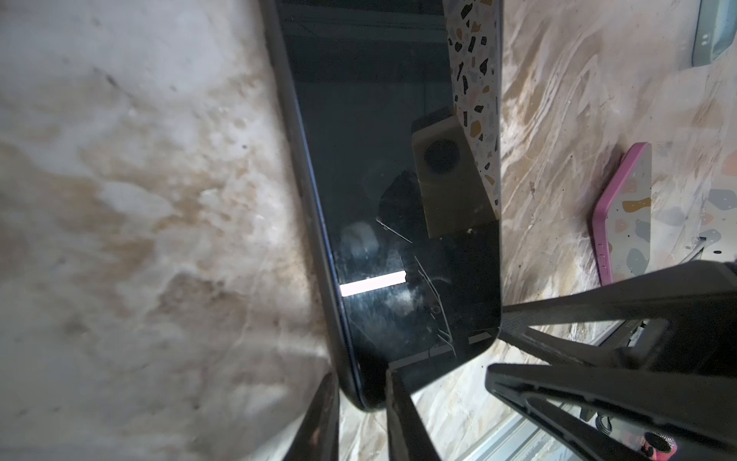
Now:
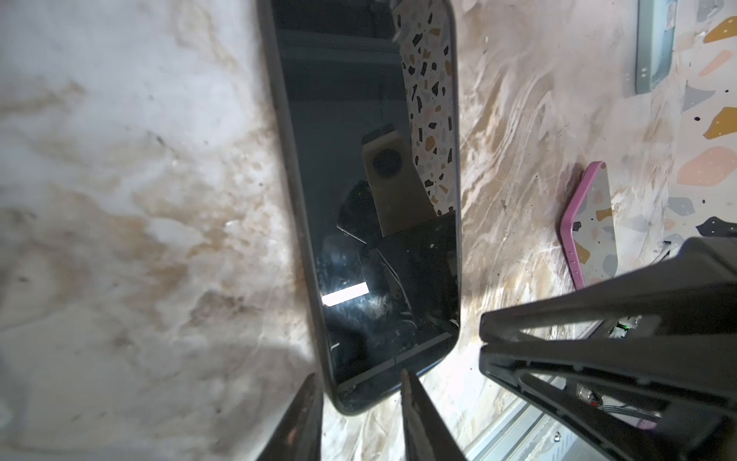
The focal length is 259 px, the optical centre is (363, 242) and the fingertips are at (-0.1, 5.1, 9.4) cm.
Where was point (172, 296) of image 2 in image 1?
[135, 277]
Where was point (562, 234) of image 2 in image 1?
[594, 225]
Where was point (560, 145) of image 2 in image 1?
[601, 121]
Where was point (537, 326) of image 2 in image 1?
[554, 323]
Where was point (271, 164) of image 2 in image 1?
[257, 121]
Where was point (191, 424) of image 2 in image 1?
[164, 421]
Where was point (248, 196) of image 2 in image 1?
[228, 160]
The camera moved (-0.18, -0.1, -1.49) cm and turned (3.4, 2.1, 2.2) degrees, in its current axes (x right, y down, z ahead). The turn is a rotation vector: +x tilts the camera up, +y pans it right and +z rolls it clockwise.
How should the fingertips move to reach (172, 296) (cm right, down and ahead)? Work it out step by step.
Match in image 1: (135, 277)
Lens distortion: small
With the camera's turn undone = (135, 277) rotated by (-3.4, -2.1, -2.2) degrees = (117, 304)
Disparity in x = 117 - 172 = -55 px
Pixels from centre = 117 - 363 = -246 px
Depth = (focal length * move right - pixels from centre * move ahead) / disparity = (259 * (-0.18) - (-246) * (-1.49)) / (-55) = (-46.62 - 366.54) / (-55) = -413.16 / (-55) = 7.5 cm
Right of the camera = (x - centre x) * depth / focal length = (172 - 363) * 7.5 / 259 = -5.5 cm
Down from the camera = (y - centre y) * depth / focal length = (296 - 242) * 7.5 / 259 = 1.6 cm
From the fingertips = (right, down, depth) - fingertips = (-5.5, 1.6, 7.5) - (-0.1, 5.1, 9.4) = (-5.4, -3.5, -1.9) cm
Would the fingertips close on that exact spot? no
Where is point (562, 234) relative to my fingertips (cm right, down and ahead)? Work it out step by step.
Match in image 1: (594, 225)
Lens distortion: small
With the camera's turn undone = (594, 225) rotated by (-3.4, -2.1, -2.2) degrees = (576, 232)
Disparity in x = 576 - 562 = 14 px
Pixels from centre = 576 - 363 = 213 px
Depth = (focal length * move right - pixels from centre * move ahead) / disparity = (259 * (-0.18) - 213 * (-1.49)) / 14 = (-46.62 - (-317.37)) / 14 = 270.75 / 14 = 19.3 cm
Right of the camera = (x - centre x) * depth / focal length = (562 - 363) * 19.3 / 259 = 14.8 cm
Down from the camera = (y - centre y) * depth / focal length = (234 - 242) * 19.3 / 259 = -0.6 cm
From the fingertips = (right, down, depth) - fingertips = (14.8, -0.6, 19.3) - (-0.1, 5.1, 9.4) = (14.9, -5.7, 9.9) cm
Would the fingertips close on that exact spot? no
